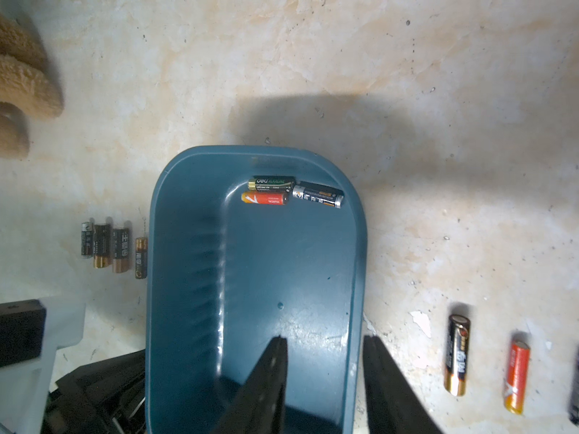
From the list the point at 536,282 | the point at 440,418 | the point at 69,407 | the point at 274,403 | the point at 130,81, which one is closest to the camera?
the point at 274,403

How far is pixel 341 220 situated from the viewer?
196 mm

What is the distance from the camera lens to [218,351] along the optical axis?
0.249 m

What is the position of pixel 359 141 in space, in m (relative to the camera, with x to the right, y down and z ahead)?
(0.057, -0.056, 0.190)

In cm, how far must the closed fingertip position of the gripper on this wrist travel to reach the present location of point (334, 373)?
13.6

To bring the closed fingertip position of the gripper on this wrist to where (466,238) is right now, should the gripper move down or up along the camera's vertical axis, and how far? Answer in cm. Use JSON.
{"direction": "up", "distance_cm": 3.5}

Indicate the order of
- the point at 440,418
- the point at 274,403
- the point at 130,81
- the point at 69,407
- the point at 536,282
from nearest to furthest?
the point at 274,403, the point at 536,282, the point at 440,418, the point at 69,407, the point at 130,81

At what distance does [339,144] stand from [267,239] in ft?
0.330

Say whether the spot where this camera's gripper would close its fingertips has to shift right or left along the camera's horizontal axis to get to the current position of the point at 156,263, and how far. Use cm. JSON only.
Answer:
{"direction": "left", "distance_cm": 11.3}

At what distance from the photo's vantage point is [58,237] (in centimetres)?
36.9

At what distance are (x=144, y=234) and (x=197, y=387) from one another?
16.5 cm

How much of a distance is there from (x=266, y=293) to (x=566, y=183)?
0.764 feet

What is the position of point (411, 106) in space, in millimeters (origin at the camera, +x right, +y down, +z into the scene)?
(92, -77, 172)

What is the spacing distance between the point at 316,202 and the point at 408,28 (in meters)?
0.139

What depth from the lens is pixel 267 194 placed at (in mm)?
213

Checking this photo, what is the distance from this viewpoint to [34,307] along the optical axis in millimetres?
167

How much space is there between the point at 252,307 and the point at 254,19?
9.77 inches

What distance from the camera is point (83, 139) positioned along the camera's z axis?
335 mm

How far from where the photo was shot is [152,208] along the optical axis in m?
0.190

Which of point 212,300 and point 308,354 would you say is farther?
point 212,300

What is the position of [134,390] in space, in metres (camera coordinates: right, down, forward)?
(-0.127, 0.134, 0.218)

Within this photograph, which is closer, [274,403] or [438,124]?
[274,403]

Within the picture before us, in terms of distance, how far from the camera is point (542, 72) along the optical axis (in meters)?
0.139

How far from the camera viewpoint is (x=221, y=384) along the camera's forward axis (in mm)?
248

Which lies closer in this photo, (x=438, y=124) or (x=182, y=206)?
(x=438, y=124)

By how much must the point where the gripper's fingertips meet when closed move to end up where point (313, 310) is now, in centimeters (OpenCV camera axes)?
(0.7, 2.5, 11.6)
